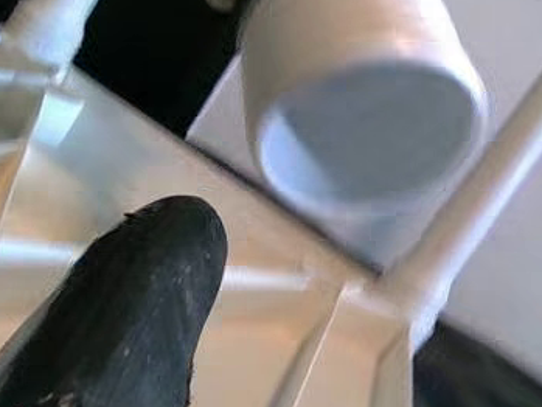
Query: need distance point [333, 303] to point [149, 295]
I need it in cm. Digits only.
Result: 26.6
Query: More than 3 centimetres between the camera and point [157, 376]?
Result: yes
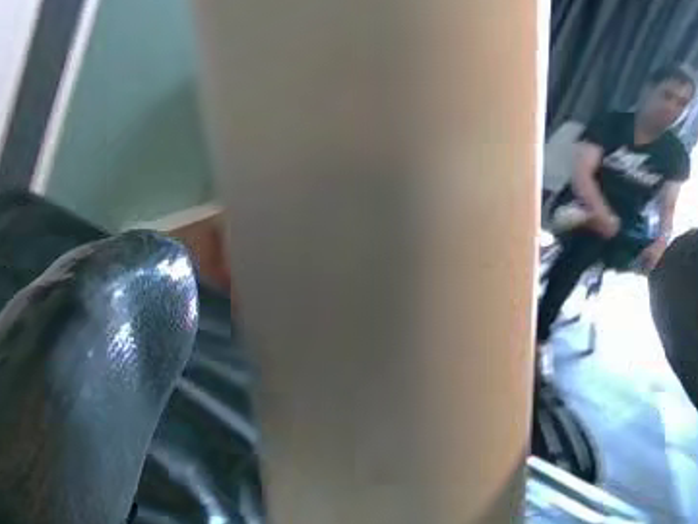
Query: need distance point [408, 142] to point [367, 455]
I need it in cm. Digits only.
Result: 3.5
Query: More than 4 centimetres between the camera and point [439, 183]?
Result: yes
